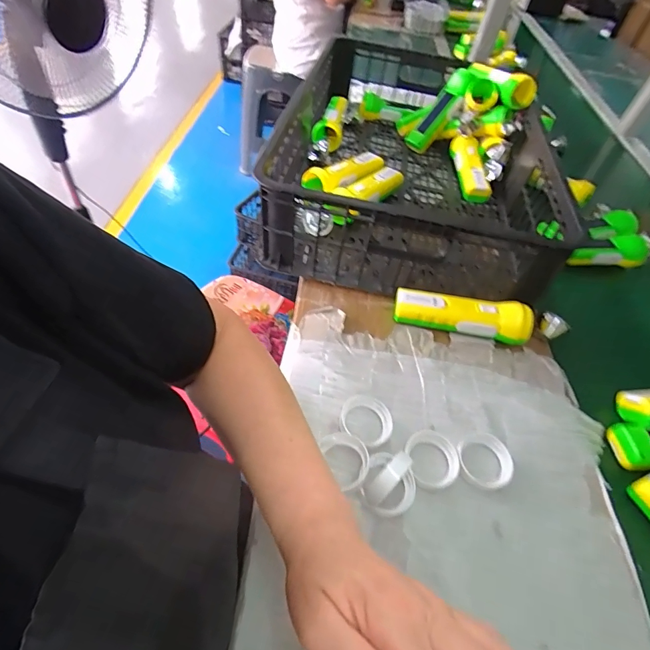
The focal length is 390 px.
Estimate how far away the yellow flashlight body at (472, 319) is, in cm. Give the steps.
Opposite edges: (394, 304), (534, 327)
Real span ≈ 18.1 cm
Apparent span = sqrt((534 - 394)^2 + (327 - 304)^2) = 142 px
Depth = focal length * real span / apparent span = 390 * 18.1 / 142 = 49.7 cm
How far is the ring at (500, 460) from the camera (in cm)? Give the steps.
Opposite edges: (459, 463), (514, 463)
Real span ≈ 5.5 cm
Apparent span = 514 - 459 = 55 px
Depth = focal length * real span / apparent span = 390 * 5.5 / 55 = 39.0 cm
